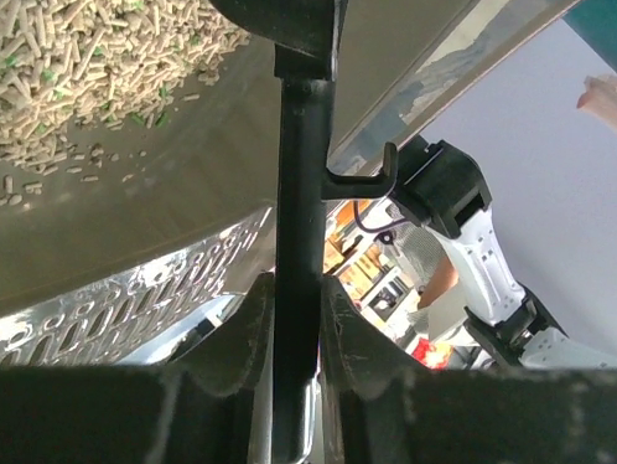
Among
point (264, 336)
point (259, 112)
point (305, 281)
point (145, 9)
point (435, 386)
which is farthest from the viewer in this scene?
point (259, 112)

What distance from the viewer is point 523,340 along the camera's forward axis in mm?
652

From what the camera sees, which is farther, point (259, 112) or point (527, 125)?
point (527, 125)

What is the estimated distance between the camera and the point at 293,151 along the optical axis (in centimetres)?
11.1

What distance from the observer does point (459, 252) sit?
0.551 m

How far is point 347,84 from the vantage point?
0.220 metres

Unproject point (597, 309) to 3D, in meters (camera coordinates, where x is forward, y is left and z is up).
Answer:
(0.799, -0.475, -0.127)

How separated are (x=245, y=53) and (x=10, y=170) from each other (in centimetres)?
11.1

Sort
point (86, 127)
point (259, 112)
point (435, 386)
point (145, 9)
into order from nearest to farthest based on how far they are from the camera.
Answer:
point (435, 386) → point (145, 9) → point (86, 127) → point (259, 112)

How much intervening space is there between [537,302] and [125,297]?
2.069 ft

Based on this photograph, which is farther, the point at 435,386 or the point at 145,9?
the point at 145,9

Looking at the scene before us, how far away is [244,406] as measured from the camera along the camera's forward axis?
6.2cm

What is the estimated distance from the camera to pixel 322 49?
0.093 metres

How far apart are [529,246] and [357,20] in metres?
0.716

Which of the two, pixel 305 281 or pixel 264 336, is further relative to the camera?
pixel 305 281

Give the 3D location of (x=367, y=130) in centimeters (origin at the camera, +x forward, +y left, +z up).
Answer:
(22.0, -2.7, 4.6)

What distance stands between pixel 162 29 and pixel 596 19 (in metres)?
0.222

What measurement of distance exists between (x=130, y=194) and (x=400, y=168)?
334 mm

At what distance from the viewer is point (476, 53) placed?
0.195m

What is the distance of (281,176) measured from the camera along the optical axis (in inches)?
4.51

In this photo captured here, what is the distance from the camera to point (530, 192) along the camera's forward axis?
781 mm

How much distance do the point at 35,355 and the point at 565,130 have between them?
0.756 m

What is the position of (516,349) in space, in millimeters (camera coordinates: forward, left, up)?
(648, -275, -155)
